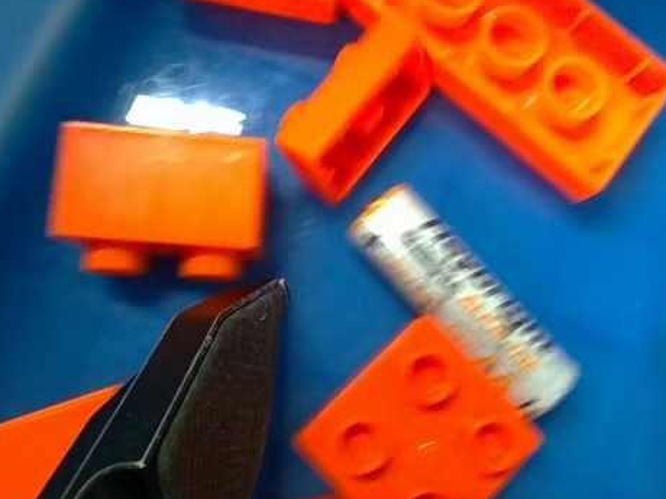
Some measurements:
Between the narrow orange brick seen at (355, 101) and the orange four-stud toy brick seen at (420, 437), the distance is 5.7 centimetres.
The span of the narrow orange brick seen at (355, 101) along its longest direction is 3.2 centimetres.
